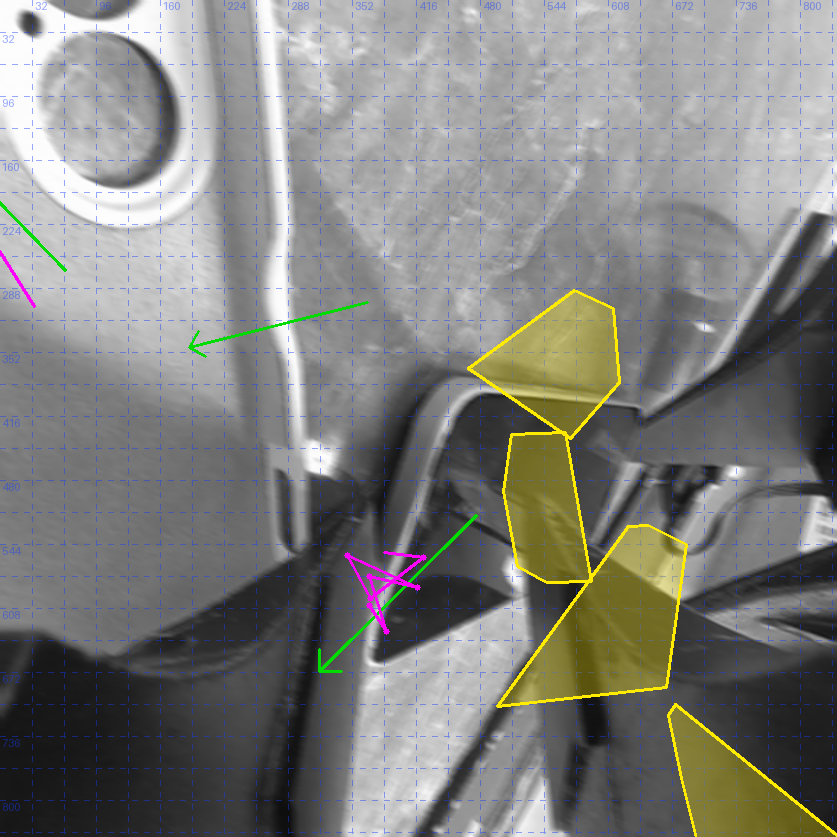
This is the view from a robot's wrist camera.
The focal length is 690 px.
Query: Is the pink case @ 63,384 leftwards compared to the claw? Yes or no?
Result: yes
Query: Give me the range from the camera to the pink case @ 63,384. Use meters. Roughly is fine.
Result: 0.09 meters or so.
